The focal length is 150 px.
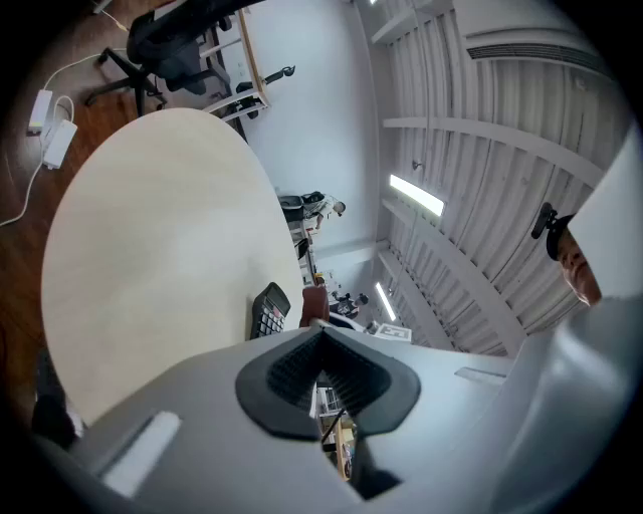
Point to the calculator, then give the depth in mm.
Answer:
(268, 309), 286 mm

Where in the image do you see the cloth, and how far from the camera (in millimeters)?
(312, 301), 282 millimeters

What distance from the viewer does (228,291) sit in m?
0.22

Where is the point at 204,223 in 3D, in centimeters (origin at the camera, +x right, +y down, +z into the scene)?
(-17.4, -4.6, 19.2)

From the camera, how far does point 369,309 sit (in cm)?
530.0

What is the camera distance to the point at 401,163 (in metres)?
2.71

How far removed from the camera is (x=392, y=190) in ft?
10.94

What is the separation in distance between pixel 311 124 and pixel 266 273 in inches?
120.82

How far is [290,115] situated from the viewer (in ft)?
6.95

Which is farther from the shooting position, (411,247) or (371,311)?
(371,311)

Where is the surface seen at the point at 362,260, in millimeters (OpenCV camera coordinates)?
(1295, 209, 4612)

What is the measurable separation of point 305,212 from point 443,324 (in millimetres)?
3606

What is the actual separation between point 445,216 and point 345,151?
2227mm

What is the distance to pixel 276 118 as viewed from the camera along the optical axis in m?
2.10

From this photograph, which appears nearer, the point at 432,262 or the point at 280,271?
the point at 280,271

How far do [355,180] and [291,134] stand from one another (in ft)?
5.30

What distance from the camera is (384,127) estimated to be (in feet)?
7.80

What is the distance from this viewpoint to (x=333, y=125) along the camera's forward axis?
2.34m

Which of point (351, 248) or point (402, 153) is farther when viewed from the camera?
point (351, 248)
